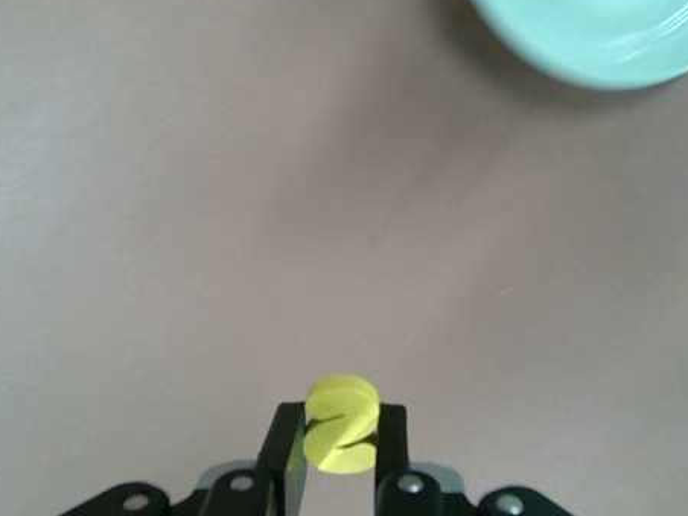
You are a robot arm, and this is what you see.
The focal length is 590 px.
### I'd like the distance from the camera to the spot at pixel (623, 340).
370 millimeters

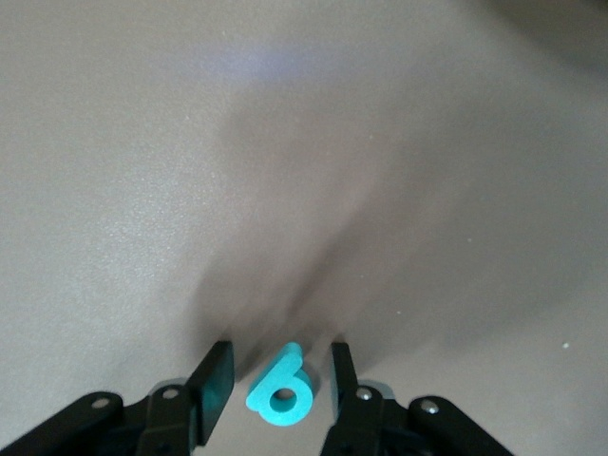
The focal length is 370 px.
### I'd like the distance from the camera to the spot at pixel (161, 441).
88 millimeters

